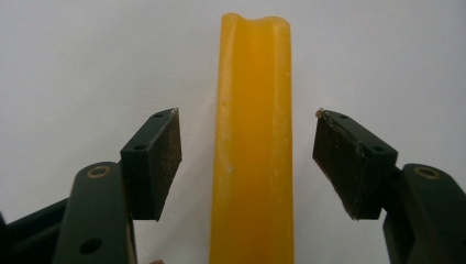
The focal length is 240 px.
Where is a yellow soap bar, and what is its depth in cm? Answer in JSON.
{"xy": [251, 232], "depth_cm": 7.9}
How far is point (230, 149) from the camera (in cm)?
8.3
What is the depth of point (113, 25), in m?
0.164
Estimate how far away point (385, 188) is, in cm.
7.6
